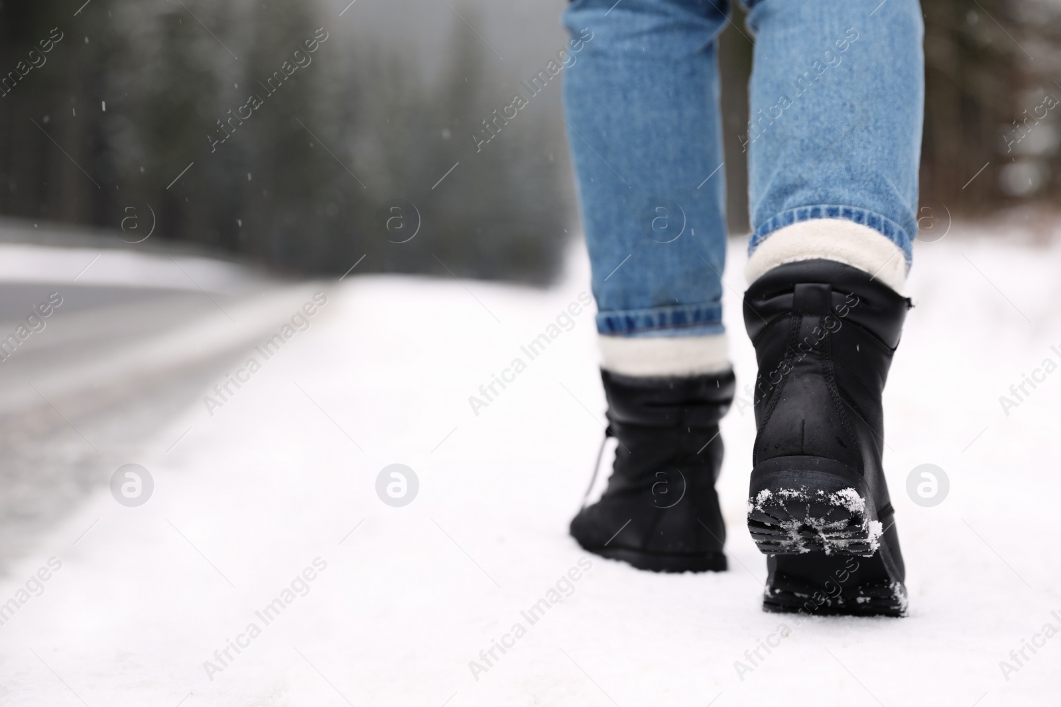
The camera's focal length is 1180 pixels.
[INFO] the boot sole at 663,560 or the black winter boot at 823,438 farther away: the boot sole
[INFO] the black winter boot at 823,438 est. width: 8 centimetres
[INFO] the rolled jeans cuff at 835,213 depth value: 77 centimetres
